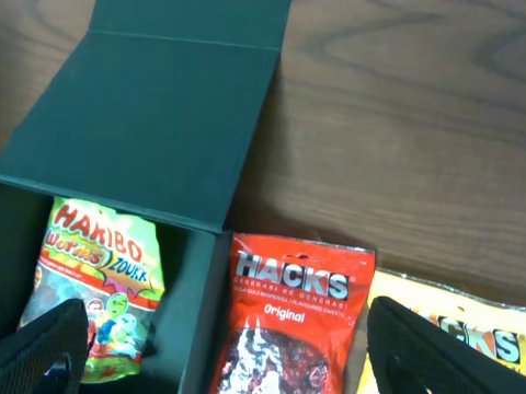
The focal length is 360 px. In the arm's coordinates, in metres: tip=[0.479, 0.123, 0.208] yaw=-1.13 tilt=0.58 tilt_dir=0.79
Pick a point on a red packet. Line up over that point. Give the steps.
Red packet: at (299, 279)
Where the gripper would land: (278, 267)
Gap right in the picture: about 0.017 m
Gap up in the picture: about -0.009 m
Picture right, in the arm's axes = (cos(yaw), sin(yaw)) = (cos(-1.13), sin(-1.13)) = (0.427, -0.904)
Picture up, in the arm's axes = (-sin(yaw), cos(yaw)) = (0.904, 0.427)
Move = gap right * picture right + gap up * picture up = 0.017 * (0.427, -0.904) + (-0.009) * (0.904, 0.427) = (-0.001, -0.019) m
New position = tip + move = (0.479, 0.123) + (-0.001, -0.019) = (0.478, 0.104) m
Distance to move = sqrt((-0.001)^2 + (-0.019)^2) = 0.019 m
Lined up before moving (within 0.02 m)? 0.019 < 0.02, so yes
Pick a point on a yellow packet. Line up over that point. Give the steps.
Yellow packet: at (500, 327)
Where the gripper would land: (278, 267)
Gap right in the picture: about 0.158 m
Gap up in the picture: about -0.040 m
Picture right, in the arm's axes = (cos(yaw), sin(yaw)) = (cos(-1.13), sin(-1.13)) = (0.427, -0.904)
Picture up, in the arm's axes = (-sin(yaw), cos(yaw)) = (0.904, 0.427)
Move = gap right * picture right + gap up * picture up = 0.158 * (0.427, -0.904) + (-0.040) * (0.904, 0.427) = (0.031, -0.160) m
New position = tip + move = (0.479, 0.123) + (0.031, -0.160) = (0.510, -0.037) m
Distance to move = sqrt(0.031^2 + (-0.160)^2) = 0.163 m
Lined up before moving (within 0.02 m)? 0.163 >= 0.02, so no
